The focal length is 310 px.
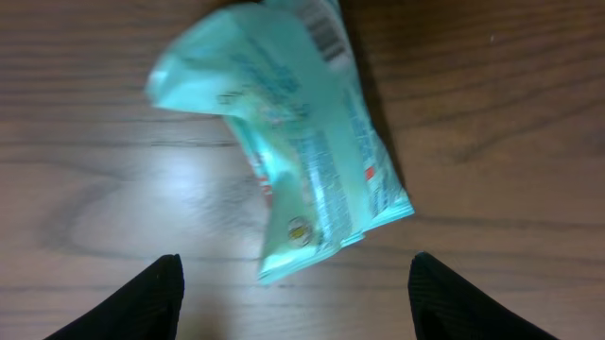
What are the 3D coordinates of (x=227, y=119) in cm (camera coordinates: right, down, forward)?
(-3.3, -2.3, 14.2)

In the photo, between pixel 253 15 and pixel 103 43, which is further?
pixel 103 43

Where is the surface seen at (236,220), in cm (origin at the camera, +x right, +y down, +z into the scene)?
(-3.5, 2.9, 16.9)

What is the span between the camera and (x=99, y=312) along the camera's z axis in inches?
2.44

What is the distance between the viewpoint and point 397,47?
139 millimetres

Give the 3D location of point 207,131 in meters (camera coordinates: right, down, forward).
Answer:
(-0.045, -0.018, 0.149)

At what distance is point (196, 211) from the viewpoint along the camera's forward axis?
0.541ft

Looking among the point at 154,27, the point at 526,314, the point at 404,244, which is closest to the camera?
the point at 154,27

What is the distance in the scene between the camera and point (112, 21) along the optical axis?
5.06 inches

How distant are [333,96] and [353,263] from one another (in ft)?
0.38

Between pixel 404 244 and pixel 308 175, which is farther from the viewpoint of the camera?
pixel 404 244

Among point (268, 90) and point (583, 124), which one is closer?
point (268, 90)

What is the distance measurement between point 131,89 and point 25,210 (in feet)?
0.30

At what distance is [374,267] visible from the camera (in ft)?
0.62

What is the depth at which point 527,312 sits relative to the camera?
0.21 meters

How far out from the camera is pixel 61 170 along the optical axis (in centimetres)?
15.2

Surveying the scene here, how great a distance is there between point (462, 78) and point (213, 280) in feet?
0.57

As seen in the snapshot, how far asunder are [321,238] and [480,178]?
10.3cm

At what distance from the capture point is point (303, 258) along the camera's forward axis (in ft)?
0.44

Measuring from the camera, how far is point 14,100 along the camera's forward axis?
13.8 cm

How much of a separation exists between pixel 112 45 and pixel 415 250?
0.19 metres

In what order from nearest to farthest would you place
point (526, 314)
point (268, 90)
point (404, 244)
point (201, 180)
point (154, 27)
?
point (268, 90)
point (154, 27)
point (201, 180)
point (404, 244)
point (526, 314)

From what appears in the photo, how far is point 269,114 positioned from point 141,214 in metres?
0.10
